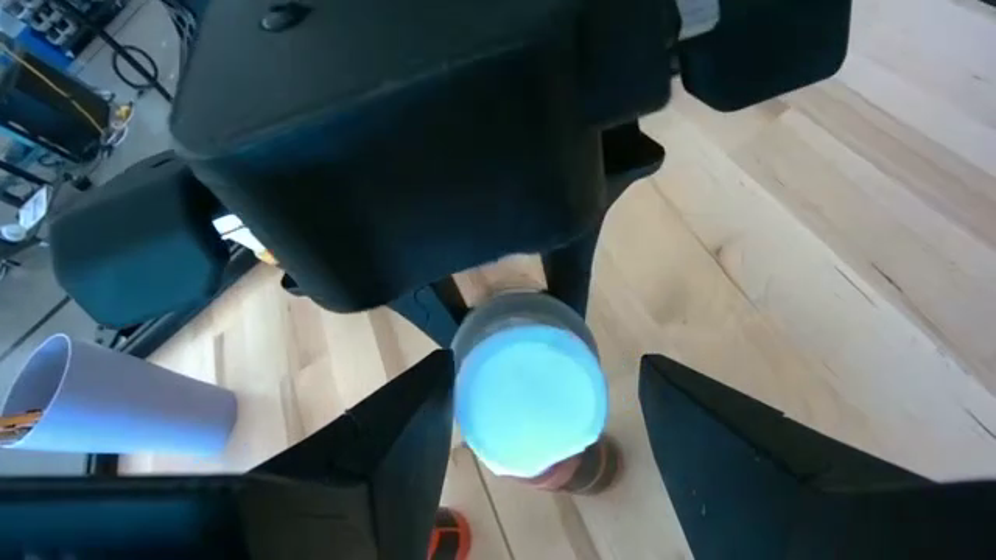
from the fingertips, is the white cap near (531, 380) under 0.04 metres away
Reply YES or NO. YES
